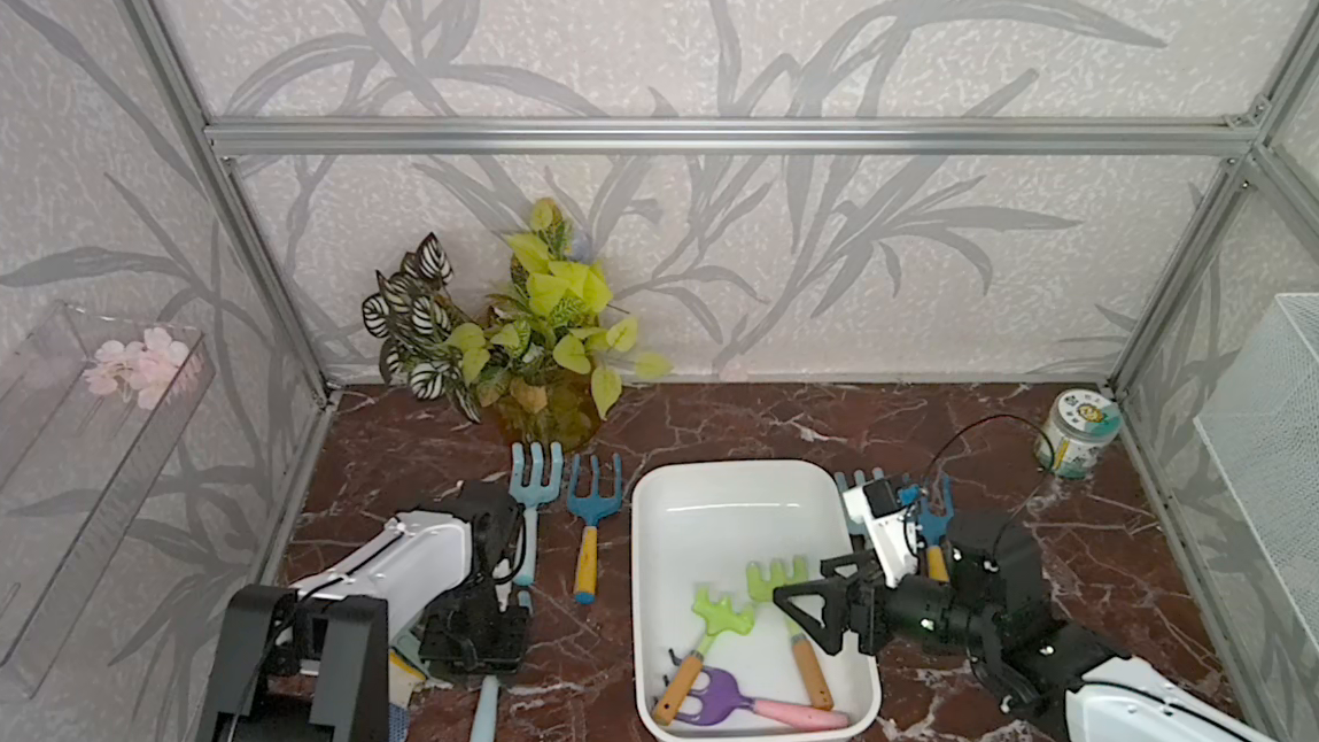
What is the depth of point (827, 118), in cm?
96.6
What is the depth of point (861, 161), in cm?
101.7
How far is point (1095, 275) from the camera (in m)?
1.14
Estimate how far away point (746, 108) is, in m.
0.96
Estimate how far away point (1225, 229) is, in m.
1.03
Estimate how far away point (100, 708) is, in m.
0.82
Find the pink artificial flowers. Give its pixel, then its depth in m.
(154, 366), 0.772 m
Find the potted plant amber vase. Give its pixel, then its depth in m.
(542, 366), 1.008 m
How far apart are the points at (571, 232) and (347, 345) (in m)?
0.40
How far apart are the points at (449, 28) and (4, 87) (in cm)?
39.6
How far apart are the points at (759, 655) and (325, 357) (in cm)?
75.6
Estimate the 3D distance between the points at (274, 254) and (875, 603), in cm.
87.0
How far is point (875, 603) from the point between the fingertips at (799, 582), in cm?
11.0
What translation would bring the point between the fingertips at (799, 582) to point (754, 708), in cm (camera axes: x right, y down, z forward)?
-3.5, 14.8, 9.4
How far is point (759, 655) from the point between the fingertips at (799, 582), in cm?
18.7
